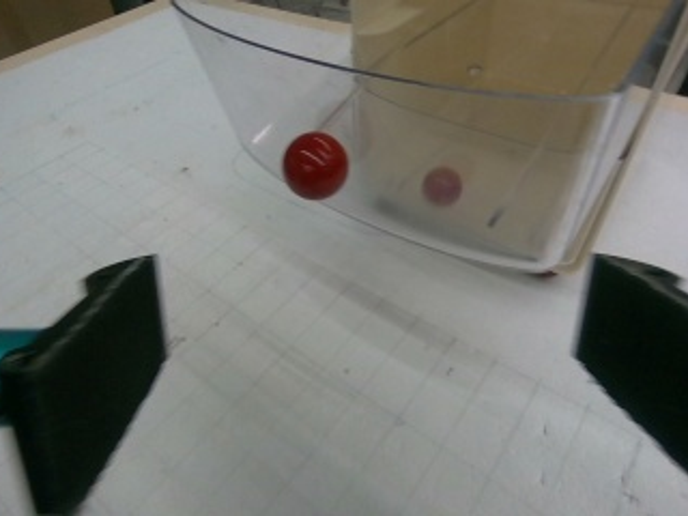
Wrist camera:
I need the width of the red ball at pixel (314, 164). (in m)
0.016 m.
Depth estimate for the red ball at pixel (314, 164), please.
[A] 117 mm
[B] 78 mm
[A] 117 mm
